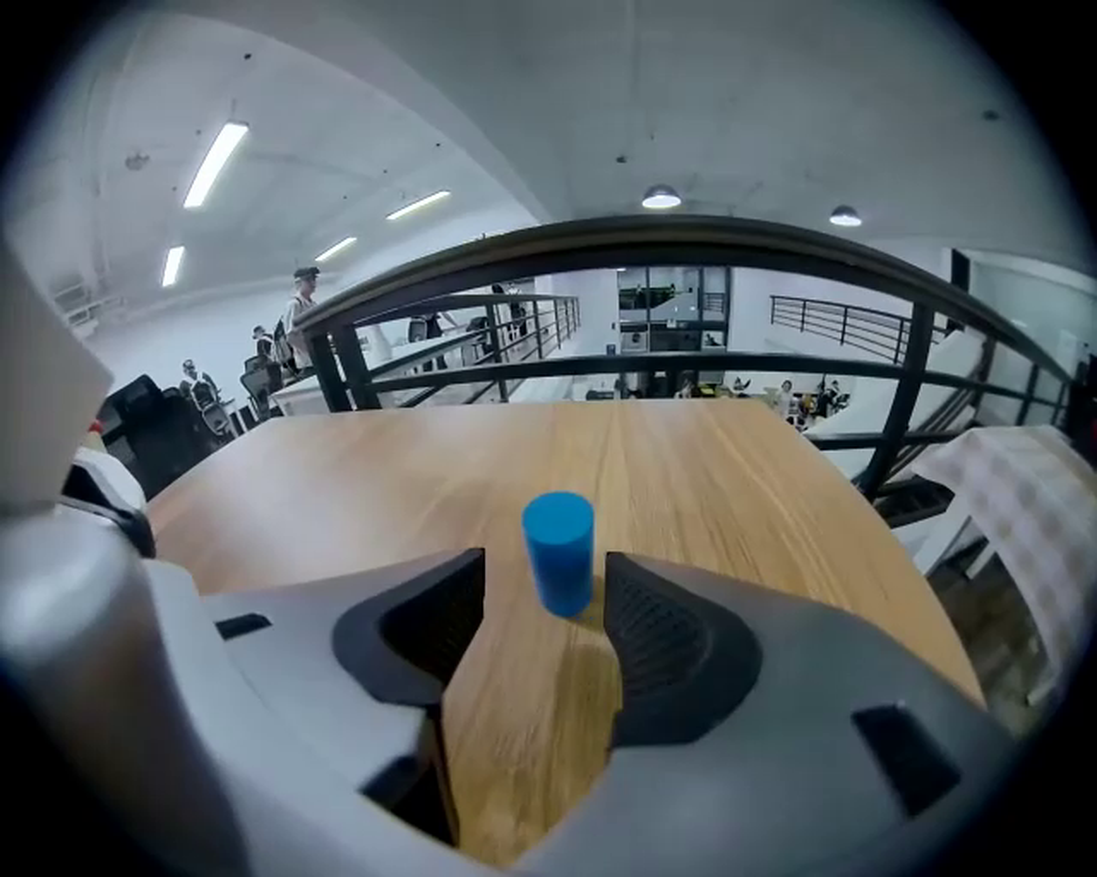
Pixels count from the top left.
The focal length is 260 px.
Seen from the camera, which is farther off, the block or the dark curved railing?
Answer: The dark curved railing is farther.
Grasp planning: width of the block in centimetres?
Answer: That'd be about 2.6 cm.
